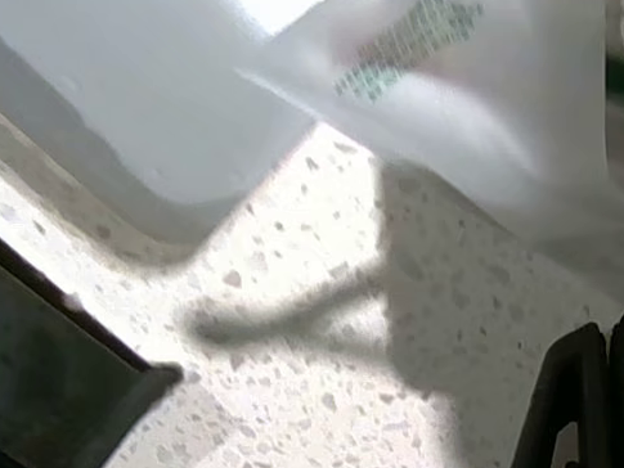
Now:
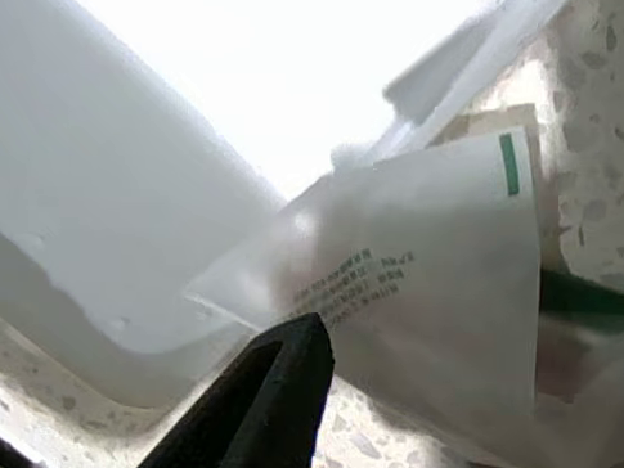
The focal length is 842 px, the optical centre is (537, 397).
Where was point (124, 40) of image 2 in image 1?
out of view
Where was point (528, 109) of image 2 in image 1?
out of view
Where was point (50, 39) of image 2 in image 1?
out of view
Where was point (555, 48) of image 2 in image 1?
out of view
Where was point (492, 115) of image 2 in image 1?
out of view
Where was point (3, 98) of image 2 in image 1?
out of view
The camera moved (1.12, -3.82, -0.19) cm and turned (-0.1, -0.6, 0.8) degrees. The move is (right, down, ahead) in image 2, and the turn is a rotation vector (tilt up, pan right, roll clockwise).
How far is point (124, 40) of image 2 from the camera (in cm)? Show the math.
Match in image 1: out of view, so can't triangulate
Estimated depth ≈ 14.2 cm
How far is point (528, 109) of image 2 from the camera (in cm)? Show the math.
Match in image 1: out of view, so can't triangulate
Estimated depth ≈ 13.7 cm
